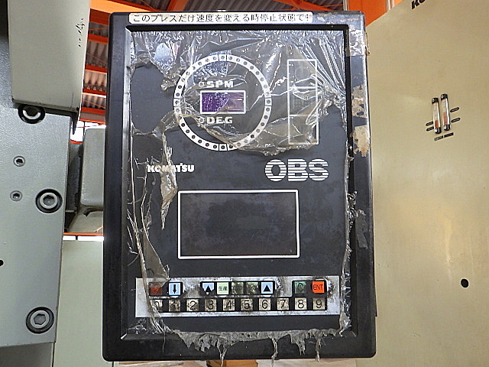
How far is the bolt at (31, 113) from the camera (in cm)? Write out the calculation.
Endpoints: (18, 114), (45, 114)
Physical size ≈ 4.1 cm
Apparent size = 45 − 18 = 27 px
Focal length ≈ 400 px
Depth = focal length × physical size / apparent size = 400 × 4.1 / 27 = 60.7 cm
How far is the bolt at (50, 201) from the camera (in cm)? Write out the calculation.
Endpoints: (35, 201), (62, 201)
Physical size ≈ 4.0 cm
Apparent size = 62 − 35 = 27 px
Depth = focal length × physical size / apparent size = 400 × 4.0 / 27 = 59.3 cm
